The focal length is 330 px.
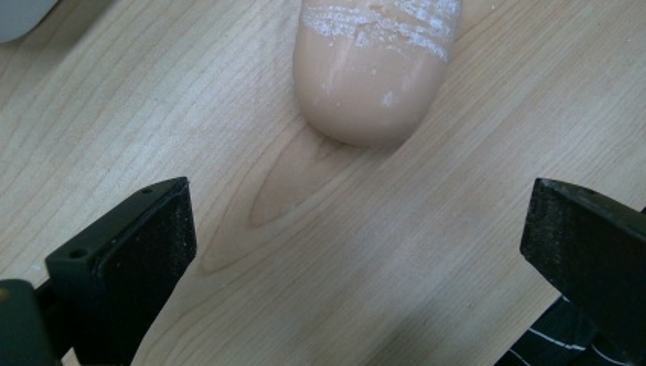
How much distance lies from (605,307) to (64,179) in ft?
0.584

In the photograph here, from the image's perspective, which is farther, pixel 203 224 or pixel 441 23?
pixel 203 224

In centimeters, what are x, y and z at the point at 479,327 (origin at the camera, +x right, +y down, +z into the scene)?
(7.4, 6.8, 15.6)

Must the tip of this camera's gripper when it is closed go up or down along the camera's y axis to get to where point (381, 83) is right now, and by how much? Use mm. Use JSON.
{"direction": "up", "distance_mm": 36}

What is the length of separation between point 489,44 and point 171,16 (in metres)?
0.134

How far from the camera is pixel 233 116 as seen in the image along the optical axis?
0.443 feet

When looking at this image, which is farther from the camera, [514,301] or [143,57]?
[514,301]

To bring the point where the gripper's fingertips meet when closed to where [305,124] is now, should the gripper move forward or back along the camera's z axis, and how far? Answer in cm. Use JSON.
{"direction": "forward", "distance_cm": 2.7}

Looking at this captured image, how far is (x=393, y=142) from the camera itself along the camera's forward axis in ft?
0.418

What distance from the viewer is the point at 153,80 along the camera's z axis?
13.1 centimetres

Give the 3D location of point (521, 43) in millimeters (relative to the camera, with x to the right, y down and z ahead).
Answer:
(88, -62, 145)

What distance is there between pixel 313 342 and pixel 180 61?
132mm

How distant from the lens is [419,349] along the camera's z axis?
0.154 metres

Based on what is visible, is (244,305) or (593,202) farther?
(244,305)

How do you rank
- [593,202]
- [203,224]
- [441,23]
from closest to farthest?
1. [593,202]
2. [441,23]
3. [203,224]

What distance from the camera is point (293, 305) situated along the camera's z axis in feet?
0.479

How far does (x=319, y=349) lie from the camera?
149mm

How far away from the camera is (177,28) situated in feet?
0.428

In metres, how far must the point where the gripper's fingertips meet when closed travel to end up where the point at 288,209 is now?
0.039

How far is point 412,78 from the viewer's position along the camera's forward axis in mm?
115

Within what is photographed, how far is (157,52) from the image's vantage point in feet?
0.428

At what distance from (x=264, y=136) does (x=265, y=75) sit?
0.025m

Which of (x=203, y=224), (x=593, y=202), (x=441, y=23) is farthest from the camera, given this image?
(x=203, y=224)

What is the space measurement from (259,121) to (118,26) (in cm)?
6.6

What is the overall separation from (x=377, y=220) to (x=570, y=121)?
3.96 inches

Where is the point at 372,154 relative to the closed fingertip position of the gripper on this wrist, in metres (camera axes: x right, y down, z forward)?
(0.011, -0.014, 0.031)

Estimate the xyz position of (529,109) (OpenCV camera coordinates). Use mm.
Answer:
(93, -33, 148)
